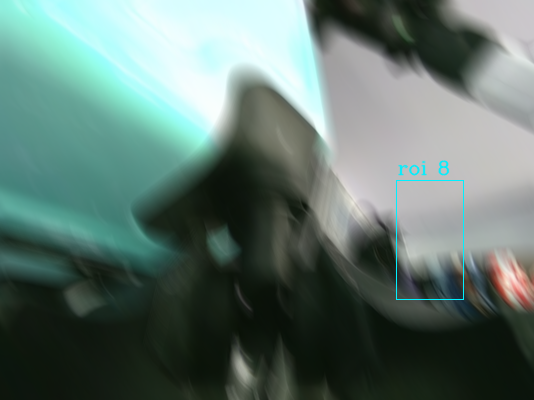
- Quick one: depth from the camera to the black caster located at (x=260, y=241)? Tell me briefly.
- I'd estimate 0.11 m.
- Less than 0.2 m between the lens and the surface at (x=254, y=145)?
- yes
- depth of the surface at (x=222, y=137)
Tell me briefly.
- I'd estimate 0.12 m.
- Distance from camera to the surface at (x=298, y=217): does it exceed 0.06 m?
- yes
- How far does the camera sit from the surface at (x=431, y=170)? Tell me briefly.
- That's 0.73 m.
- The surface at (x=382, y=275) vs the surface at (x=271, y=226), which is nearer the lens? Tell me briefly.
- Looks like the surface at (x=271, y=226).
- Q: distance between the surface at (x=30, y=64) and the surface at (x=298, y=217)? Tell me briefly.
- About 0.09 m.
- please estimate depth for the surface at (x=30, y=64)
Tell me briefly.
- 0.08 m, roughly.
